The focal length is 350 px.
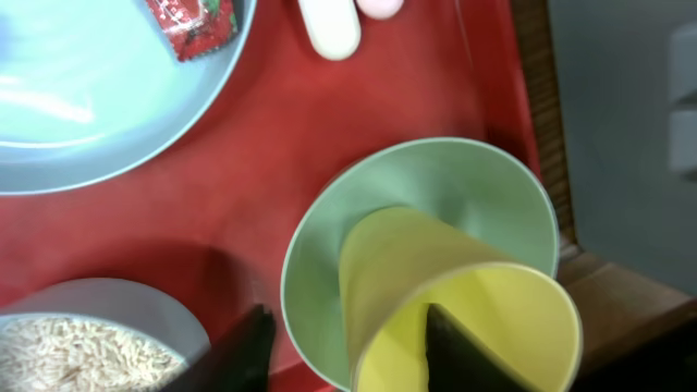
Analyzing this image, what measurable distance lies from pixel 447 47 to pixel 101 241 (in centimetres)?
18.3

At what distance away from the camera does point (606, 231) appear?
0.194 m

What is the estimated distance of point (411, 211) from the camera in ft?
0.565

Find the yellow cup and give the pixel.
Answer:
[468,317]

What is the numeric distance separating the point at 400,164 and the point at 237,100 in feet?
0.256

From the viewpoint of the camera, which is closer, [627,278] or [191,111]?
[191,111]

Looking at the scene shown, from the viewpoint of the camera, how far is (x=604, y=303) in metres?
0.237

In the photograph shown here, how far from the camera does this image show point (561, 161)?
0.655 ft

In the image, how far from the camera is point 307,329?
0.491 ft

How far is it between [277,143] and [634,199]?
0.569 ft

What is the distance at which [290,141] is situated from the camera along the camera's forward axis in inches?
6.45

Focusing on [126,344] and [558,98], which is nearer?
[126,344]

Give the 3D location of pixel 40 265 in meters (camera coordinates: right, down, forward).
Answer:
(-0.139, 0.031, 0.158)

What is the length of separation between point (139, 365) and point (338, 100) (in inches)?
6.11

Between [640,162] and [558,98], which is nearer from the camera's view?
[640,162]

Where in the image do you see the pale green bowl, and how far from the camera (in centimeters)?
(436, 185), 17.5 centimeters

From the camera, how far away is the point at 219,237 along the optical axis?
170 mm

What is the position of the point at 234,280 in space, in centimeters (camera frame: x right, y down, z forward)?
(-5.8, 4.2, 17.8)

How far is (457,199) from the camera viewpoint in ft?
0.581
